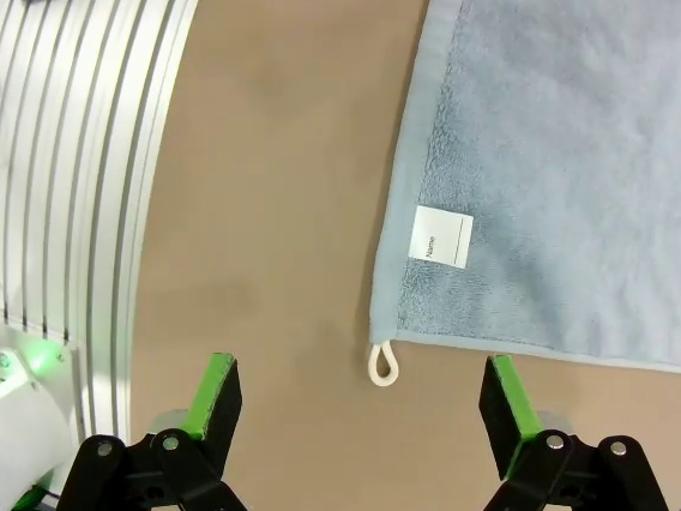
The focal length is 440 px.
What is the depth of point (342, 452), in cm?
27.1
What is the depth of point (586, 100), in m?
0.246
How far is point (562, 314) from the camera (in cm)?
26.9
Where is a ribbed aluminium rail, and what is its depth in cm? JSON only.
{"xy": [74, 124], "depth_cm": 33.9}
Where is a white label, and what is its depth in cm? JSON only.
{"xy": [441, 238], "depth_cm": 25.1}
